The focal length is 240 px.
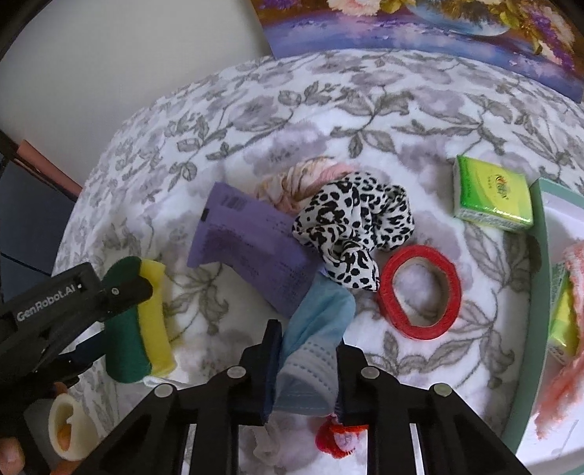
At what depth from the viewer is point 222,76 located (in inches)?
14.61

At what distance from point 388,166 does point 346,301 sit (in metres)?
0.123

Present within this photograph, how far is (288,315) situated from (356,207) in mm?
74

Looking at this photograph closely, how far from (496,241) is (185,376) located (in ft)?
0.865

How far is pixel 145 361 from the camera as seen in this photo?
0.121 metres

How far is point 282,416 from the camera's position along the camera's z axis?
12.8 cm

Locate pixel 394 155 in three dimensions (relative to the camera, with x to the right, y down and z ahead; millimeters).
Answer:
(85, -71, 182)

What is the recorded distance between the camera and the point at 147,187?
0.285 m

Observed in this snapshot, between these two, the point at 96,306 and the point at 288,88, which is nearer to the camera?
the point at 96,306

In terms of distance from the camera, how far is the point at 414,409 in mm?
54

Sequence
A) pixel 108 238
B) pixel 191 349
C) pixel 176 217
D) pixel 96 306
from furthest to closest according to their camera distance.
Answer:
pixel 108 238 → pixel 176 217 → pixel 191 349 → pixel 96 306

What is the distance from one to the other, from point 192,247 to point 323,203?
86mm

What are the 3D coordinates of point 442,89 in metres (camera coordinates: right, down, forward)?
(0.170, -0.179, 0.202)

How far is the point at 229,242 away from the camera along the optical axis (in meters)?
0.142

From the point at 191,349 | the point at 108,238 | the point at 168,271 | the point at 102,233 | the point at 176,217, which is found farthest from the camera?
the point at 102,233

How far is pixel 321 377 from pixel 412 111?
24.3cm

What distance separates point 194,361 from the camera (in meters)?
0.163

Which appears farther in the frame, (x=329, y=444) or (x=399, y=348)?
(x=399, y=348)

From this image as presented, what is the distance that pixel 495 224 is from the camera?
0.419ft

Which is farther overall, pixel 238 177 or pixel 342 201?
pixel 238 177

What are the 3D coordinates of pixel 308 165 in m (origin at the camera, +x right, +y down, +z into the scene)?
(0.011, -0.050, 0.163)

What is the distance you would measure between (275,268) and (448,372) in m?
0.127

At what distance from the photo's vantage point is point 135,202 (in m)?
0.282
